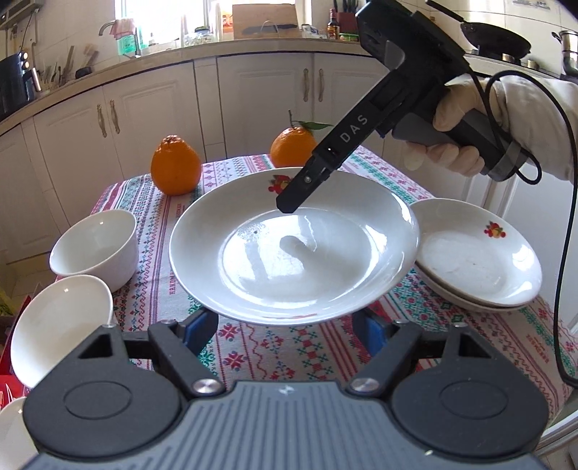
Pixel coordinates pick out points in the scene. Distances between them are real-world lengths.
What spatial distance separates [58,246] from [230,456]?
30.0cm

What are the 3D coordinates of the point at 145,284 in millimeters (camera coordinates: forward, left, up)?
(247, 144, -42)

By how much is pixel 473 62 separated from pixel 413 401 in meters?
0.91

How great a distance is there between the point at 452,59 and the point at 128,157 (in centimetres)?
111.9

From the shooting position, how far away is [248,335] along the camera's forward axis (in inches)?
8.11

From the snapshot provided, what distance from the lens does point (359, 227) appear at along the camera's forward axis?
8.12 inches

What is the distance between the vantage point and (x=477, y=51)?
0.62 meters

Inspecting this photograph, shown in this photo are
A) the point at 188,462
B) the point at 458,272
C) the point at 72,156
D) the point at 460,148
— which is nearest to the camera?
the point at 188,462

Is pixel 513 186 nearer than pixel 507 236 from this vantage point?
No

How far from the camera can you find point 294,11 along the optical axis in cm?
106.7

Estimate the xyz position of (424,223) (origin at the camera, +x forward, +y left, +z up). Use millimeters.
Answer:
(285, -162, 23)

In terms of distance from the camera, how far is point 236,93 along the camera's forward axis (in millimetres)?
907

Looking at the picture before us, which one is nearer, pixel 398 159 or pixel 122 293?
pixel 122 293

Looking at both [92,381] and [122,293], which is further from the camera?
[122,293]

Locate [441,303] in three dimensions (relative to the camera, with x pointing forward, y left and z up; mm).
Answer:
(220, -146, -56)

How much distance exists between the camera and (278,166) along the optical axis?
419 millimetres

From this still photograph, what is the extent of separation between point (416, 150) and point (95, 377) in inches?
9.16

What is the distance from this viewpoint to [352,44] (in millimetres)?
840

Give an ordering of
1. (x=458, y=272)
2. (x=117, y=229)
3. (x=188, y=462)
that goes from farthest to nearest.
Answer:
(x=117, y=229)
(x=458, y=272)
(x=188, y=462)

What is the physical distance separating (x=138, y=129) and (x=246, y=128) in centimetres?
43.9

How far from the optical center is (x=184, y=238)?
179 mm

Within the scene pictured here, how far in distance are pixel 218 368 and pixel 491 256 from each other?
309 mm

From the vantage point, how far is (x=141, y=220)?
1.129 ft
